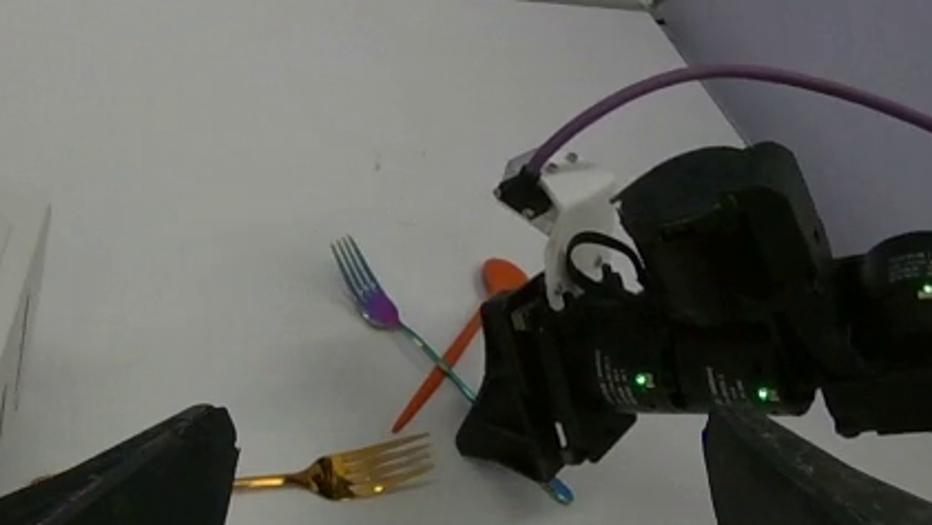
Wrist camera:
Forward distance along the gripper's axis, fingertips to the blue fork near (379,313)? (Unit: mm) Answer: 255 millimetres
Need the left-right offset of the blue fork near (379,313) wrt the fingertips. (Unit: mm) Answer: 68 millimetres to the left
